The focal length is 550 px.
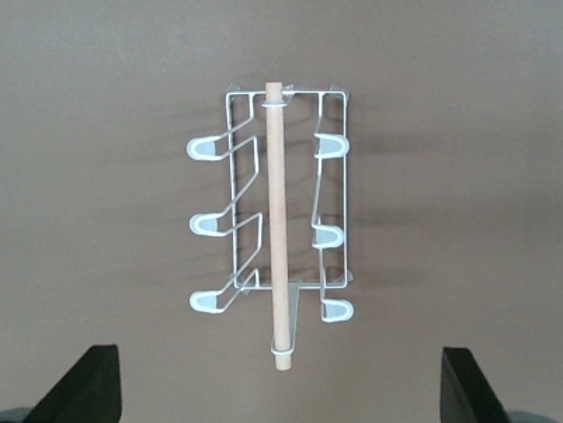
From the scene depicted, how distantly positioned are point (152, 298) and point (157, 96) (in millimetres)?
242

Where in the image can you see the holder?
(294, 316)

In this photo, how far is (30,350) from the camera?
27.69 inches

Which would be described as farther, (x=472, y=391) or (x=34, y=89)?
(x=34, y=89)

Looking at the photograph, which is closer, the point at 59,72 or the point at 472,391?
the point at 472,391

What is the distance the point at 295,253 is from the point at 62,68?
0.337m

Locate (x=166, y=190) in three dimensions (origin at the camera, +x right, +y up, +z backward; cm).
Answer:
(-13.2, 2.5, -63.9)

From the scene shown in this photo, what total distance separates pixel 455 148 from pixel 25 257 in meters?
0.522

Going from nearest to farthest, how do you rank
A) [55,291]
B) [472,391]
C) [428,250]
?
[472,391]
[428,250]
[55,291]

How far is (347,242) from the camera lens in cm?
63.9

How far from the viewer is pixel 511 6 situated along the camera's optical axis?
559 millimetres

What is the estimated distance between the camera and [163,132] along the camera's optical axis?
623mm

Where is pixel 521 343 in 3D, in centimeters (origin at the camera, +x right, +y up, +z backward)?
(29.3, -16.1, -65.5)

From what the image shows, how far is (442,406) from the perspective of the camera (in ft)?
0.525

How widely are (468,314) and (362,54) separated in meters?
0.332

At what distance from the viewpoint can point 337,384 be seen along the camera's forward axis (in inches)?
26.99

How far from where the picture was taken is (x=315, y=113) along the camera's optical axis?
602 millimetres

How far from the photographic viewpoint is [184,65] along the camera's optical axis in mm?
602
